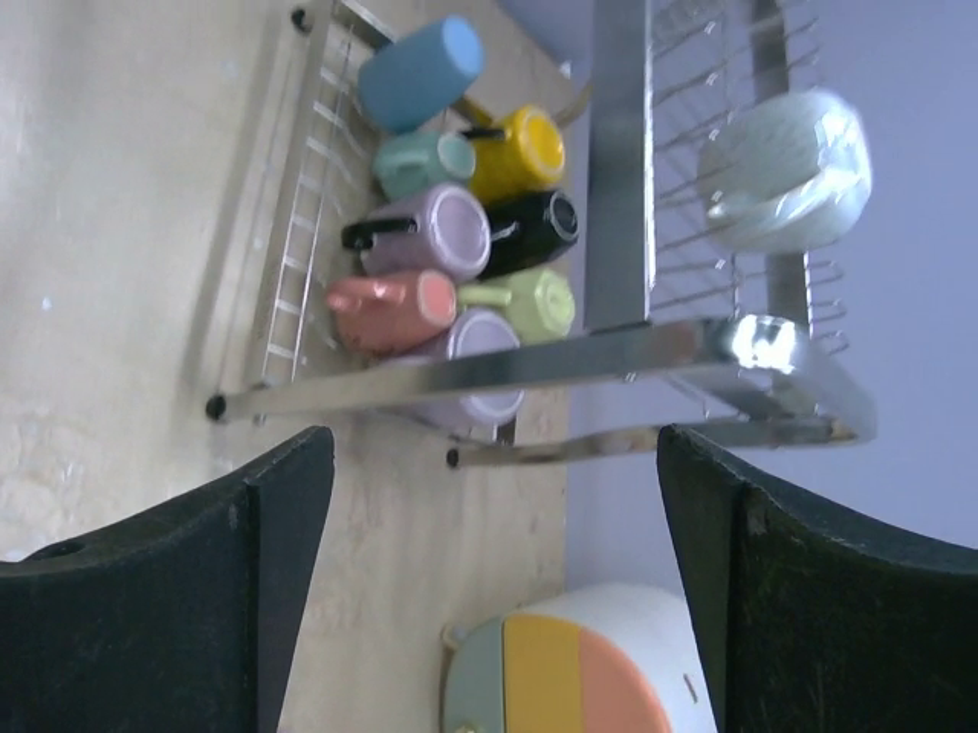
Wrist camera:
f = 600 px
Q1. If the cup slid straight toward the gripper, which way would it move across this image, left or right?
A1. right

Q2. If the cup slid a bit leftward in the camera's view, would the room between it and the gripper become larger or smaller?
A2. larger

